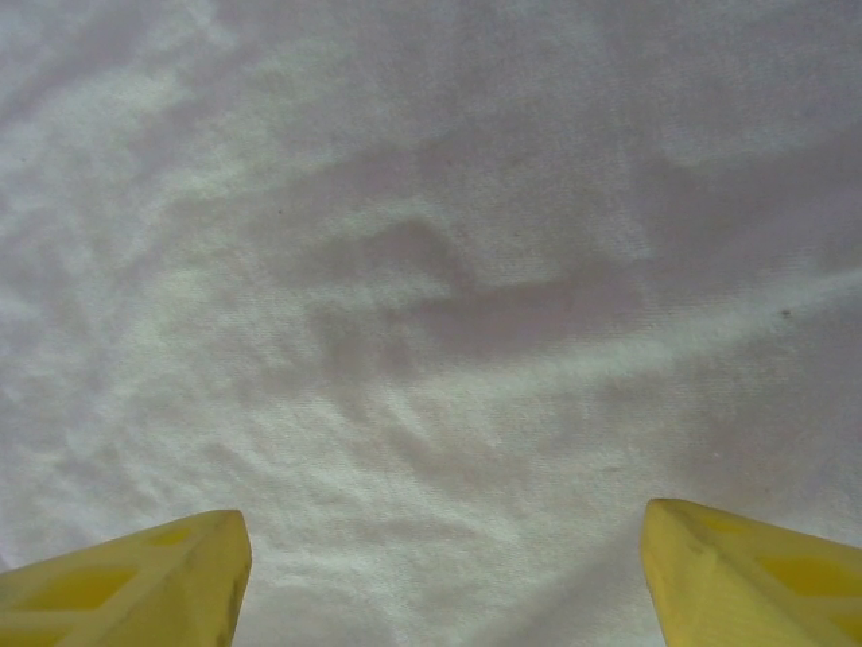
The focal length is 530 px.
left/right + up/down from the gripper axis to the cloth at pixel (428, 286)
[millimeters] 3 mm left and 30 mm up.
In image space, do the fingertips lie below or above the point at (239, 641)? Above.
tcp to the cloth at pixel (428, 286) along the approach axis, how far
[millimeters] Roughly 41 mm.
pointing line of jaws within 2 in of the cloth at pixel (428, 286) Yes.
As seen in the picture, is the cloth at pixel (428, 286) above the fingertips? Yes.
